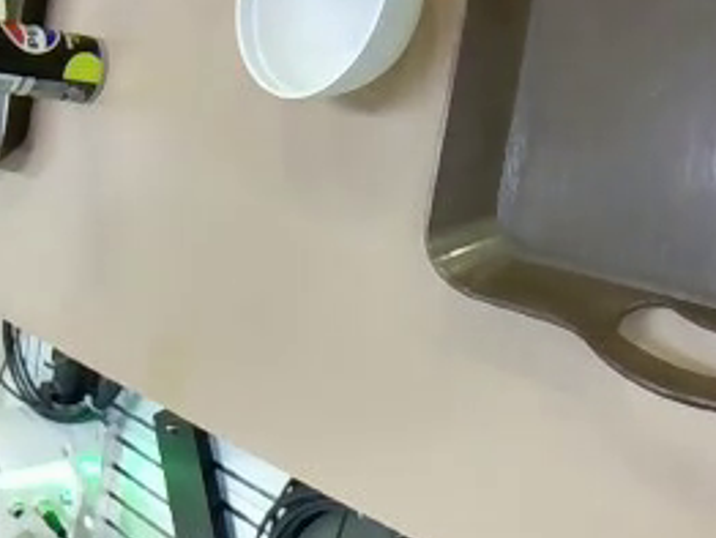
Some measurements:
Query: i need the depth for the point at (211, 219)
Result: 605 millimeters
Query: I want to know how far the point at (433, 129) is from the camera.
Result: 475 millimeters
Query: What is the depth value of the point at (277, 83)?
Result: 500 millimeters
